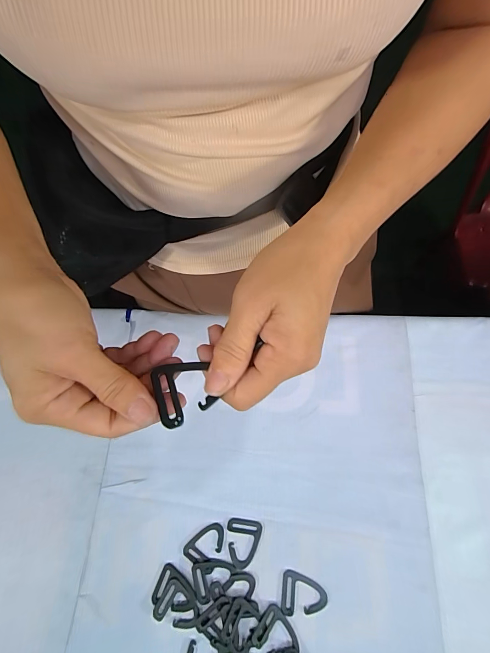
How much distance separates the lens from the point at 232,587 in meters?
0.331

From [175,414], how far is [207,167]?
162 mm

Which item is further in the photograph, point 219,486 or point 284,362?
point 219,486

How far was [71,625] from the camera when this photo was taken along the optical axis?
12.84 inches

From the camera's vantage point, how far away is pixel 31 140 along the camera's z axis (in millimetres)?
248

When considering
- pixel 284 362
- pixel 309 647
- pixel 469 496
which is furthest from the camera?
pixel 469 496

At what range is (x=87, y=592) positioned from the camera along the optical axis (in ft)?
1.102

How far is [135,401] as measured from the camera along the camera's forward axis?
0.178 m

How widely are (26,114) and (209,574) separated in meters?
0.439

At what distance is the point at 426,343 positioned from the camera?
0.408 metres

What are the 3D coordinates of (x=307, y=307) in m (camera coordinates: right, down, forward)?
(0.033, -0.010, 0.175)

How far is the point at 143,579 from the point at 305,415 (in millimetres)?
239

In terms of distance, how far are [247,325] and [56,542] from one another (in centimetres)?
35.9

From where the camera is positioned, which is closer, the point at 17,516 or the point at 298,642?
the point at 298,642

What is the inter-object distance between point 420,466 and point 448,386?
98 mm

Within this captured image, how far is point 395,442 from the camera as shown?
0.374m

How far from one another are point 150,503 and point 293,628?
18.3 cm

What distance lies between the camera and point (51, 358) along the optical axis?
0.159m

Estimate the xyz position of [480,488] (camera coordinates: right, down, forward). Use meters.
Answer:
(0.250, 0.172, 0.351)

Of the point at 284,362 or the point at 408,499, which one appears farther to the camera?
the point at 408,499

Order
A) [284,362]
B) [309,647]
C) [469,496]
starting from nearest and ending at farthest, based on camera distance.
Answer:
[284,362], [309,647], [469,496]

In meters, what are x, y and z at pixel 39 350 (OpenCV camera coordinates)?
(-0.097, 0.012, 0.157)

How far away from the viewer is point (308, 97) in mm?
213
